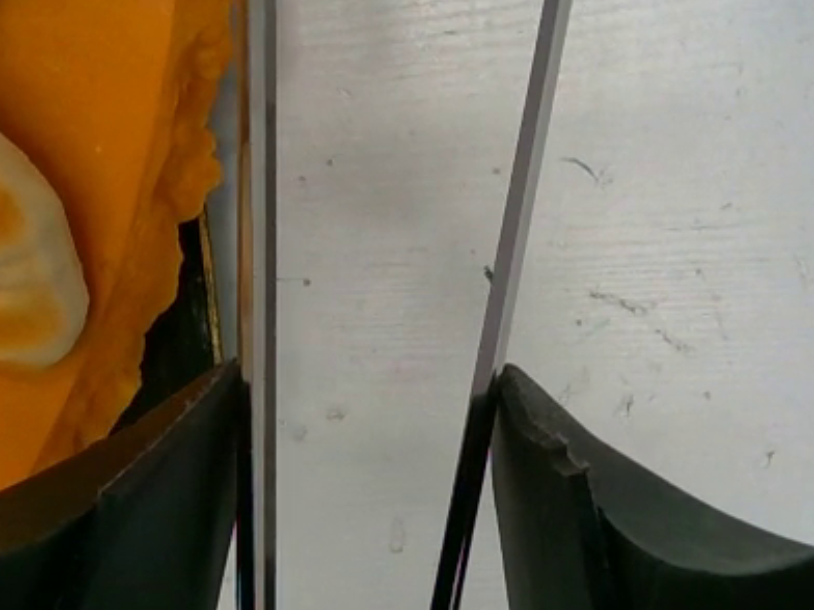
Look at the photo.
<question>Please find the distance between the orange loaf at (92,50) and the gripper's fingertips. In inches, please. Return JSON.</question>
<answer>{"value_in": 4.5}</answer>
